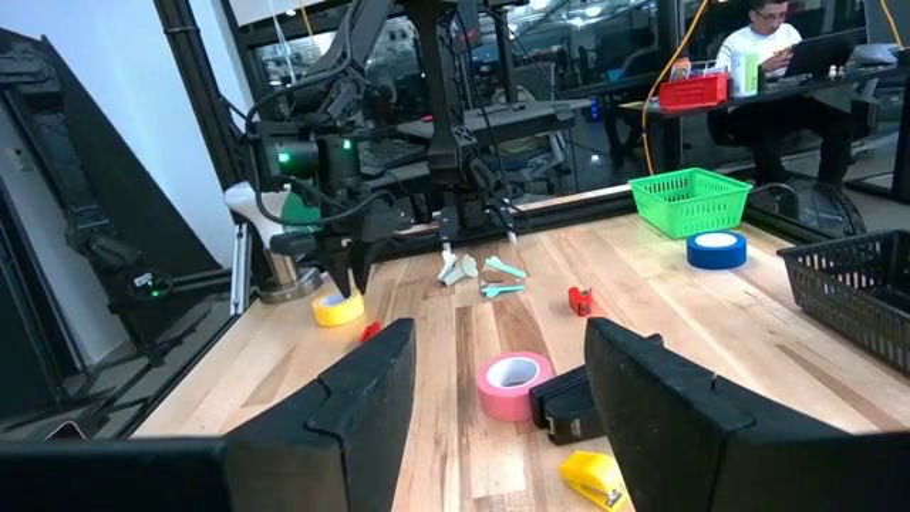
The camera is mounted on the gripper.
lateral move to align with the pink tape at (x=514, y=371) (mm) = 28 to the right
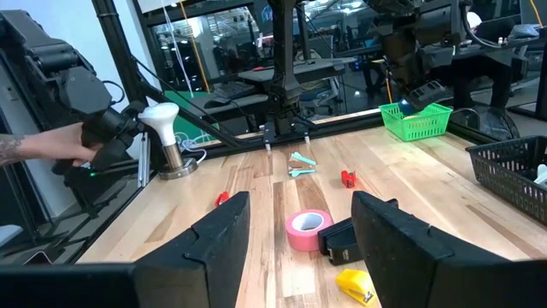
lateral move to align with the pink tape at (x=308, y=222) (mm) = 28 to the right
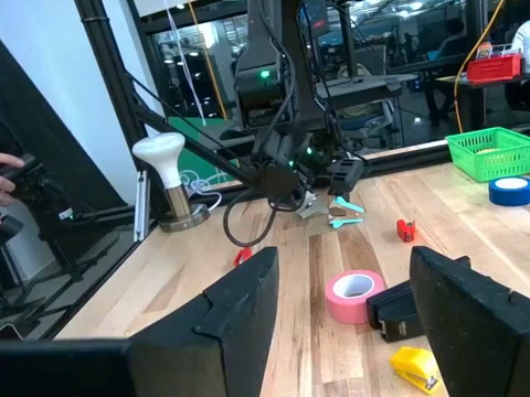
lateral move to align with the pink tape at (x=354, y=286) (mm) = 28 to the right
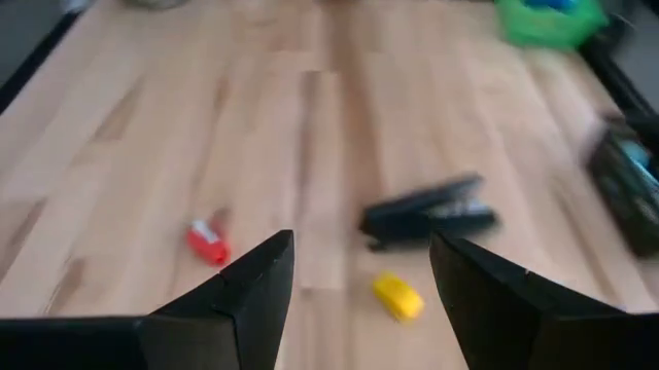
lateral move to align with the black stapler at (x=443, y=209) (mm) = 83 to the right
